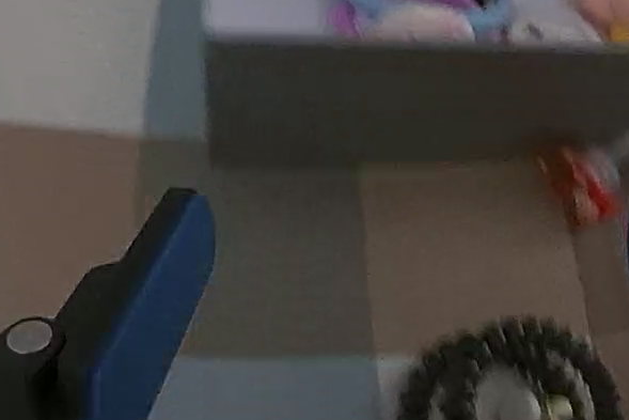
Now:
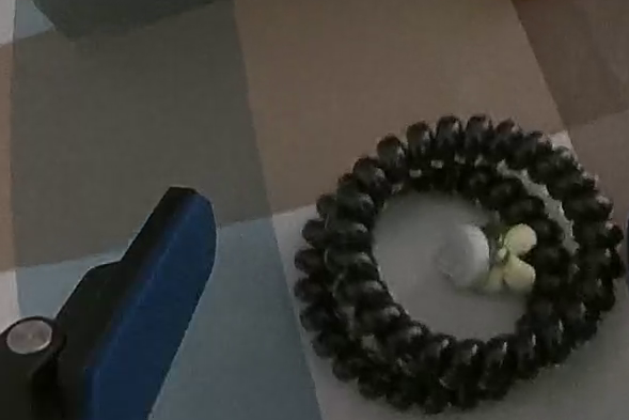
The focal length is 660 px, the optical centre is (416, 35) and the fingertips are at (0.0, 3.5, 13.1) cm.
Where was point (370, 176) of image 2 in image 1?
[477, 350]
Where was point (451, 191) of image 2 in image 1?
[513, 364]
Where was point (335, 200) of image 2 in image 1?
[438, 358]
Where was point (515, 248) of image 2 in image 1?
[557, 412]
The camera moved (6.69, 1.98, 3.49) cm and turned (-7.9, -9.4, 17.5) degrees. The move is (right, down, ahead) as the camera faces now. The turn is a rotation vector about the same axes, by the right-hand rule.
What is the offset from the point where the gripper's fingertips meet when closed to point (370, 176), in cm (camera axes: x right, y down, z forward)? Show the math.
Same point in image 1: (477, 350)
Lens distortion: large, but it mostly cancels out here
Corrected for the turn = (477, 350) rotated by (7.9, 9.4, -17.5) degrees = (660, 207)
Shift in x = 660 − 370 = 290 px
Pixels from centre = 660 − 416 = 244 px
Depth = (focal length × move right − pixels from centre × move ahead) ÷ shift = (660 × 6.69 − 244 × 3.49) ÷ 290 = (4415.4 − 851.56) ÷ 290 = 3563.84 ÷ 290 = 12.3 cm
Right of the camera = (x − centre x) × depth ÷ focal length = (370 − 416) × 12.3 ÷ 660 = -0.9 cm
Down from the camera = (y − centre y) × depth ÷ focal length = (176 − 35) × 12.3 ÷ 660 = 2.6 cm
From the fingertips = (right, down, depth) − fingertips = (-0.9, 2.6, 12.3) − (0.0, 3.5, 13.1) = (-0.9, -0.9, -0.8) cm
Between the fingers? yes
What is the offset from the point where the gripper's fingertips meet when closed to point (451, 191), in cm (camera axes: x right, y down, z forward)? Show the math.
Same point in image 1: (513, 364)
Lens distortion: too large to triangulate
Depth by eye ≈ 12.5 cm
Right of the camera = (x − centre x) × depth ÷ focal length = (451 − 416) × 12.5 ÷ 660 = 0.7 cm
Down from the camera = (y − centre y) × depth ÷ focal length = (191 − 35) × 12.5 ÷ 660 = 3.0 cm
From the fingertips = (right, down, depth) − fingertips = (0.7, 3.0, 12.5) − (0.0, 3.5, 13.1) = (0.7, -0.5, -0.6) cm
Between the fingers? yes
